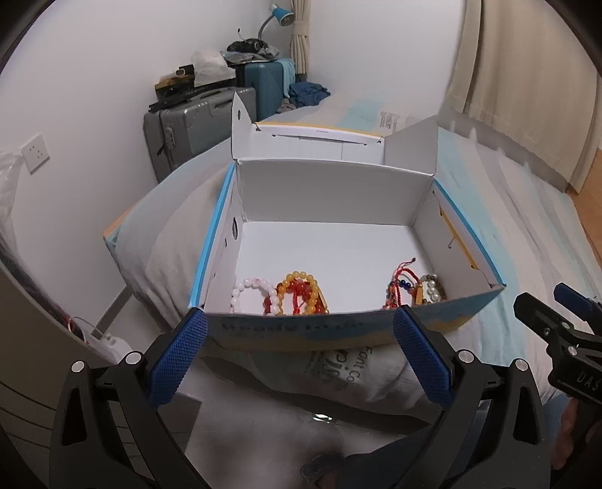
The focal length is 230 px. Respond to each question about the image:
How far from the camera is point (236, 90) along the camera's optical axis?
771 mm

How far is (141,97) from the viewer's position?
57.6 cm

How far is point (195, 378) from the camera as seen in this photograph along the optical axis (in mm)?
667

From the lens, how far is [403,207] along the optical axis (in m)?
0.390

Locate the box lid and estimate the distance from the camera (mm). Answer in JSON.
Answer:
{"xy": [309, 141], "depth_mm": 523}

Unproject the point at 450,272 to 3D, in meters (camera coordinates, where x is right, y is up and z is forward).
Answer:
(0.236, -0.040, 0.306)

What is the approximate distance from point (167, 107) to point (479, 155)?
142.1cm

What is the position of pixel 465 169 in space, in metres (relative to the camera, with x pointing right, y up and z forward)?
(0.687, 0.323, 0.737)

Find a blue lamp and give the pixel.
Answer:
(282,16)

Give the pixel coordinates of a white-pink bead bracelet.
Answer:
(250,295)

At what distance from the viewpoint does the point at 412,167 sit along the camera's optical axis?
1.364 feet

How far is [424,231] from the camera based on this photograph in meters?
0.380

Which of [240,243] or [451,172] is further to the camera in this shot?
[451,172]

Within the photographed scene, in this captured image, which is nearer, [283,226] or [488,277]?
[488,277]

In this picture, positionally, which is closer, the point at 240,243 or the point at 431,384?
the point at 431,384

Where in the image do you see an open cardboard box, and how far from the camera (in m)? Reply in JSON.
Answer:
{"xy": [331, 196], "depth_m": 0.369}

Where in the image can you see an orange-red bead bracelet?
(303, 293)

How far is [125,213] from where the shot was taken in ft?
1.507

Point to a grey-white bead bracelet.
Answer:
(432, 287)

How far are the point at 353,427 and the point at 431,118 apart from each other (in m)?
0.877

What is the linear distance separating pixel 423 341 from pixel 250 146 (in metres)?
0.542

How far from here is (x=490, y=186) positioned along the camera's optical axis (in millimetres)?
672

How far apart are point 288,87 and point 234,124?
38.93 inches
